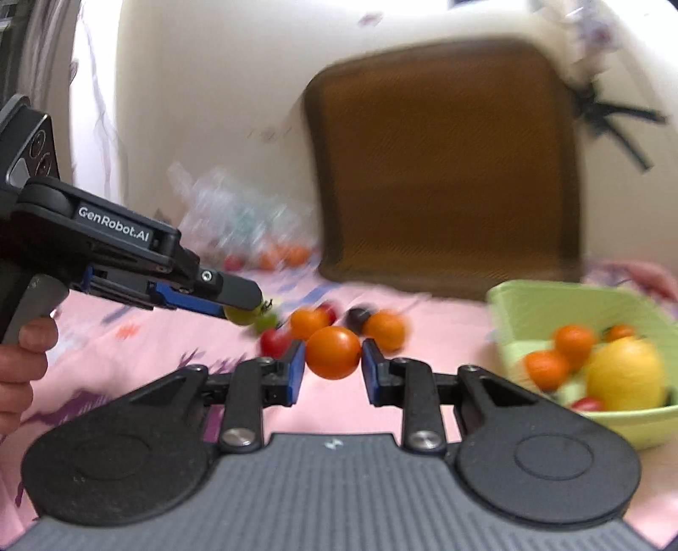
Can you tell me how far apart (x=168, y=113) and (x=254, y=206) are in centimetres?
34.6

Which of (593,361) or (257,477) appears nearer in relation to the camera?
(257,477)

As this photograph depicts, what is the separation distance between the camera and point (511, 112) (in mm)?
304

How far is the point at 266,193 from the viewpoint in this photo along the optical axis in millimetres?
525

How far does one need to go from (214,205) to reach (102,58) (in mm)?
682

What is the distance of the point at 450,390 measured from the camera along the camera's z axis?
0.090 m

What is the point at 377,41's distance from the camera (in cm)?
35.5

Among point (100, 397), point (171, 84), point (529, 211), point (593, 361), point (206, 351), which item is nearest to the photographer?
point (593, 361)

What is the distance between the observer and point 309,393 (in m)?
0.210

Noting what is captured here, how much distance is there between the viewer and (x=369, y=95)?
38.0 cm

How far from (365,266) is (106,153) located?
31.33 inches

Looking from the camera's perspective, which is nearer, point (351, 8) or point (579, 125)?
point (579, 125)

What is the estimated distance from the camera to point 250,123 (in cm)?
49.3

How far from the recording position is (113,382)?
213 millimetres

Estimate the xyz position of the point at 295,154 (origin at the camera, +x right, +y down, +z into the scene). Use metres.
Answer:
(-0.058, -0.190, 0.476)

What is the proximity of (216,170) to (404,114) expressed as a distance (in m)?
0.352

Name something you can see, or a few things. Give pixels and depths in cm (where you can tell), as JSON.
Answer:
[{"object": "orange fruit", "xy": [332, 352], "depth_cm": 13.4}, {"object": "clear plastic bag", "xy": [237, 212]}, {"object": "basket", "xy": [521, 296], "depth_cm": 23.9}]

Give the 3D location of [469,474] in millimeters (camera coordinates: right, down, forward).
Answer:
(23, 34, 42)
